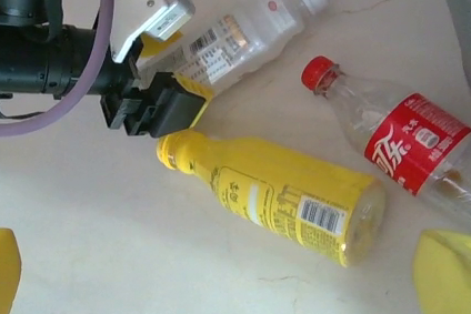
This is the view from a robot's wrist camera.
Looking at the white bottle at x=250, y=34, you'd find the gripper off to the left in this shot.
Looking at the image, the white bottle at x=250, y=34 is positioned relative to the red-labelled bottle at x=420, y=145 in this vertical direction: up.
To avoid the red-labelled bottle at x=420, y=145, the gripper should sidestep left.
